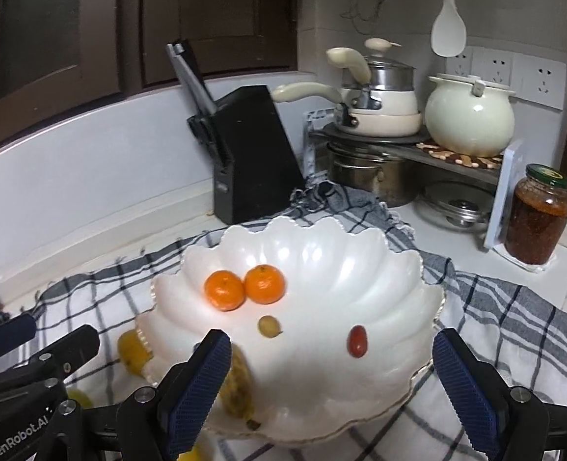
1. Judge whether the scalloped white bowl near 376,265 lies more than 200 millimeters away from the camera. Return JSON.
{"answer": true}
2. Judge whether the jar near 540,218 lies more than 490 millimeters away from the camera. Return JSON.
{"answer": false}
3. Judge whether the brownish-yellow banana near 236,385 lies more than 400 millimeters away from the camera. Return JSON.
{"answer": false}
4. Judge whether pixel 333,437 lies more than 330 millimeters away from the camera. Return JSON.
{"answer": false}
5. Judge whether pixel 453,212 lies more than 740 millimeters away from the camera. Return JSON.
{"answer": false}
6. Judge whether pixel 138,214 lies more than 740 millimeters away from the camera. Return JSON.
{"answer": false}
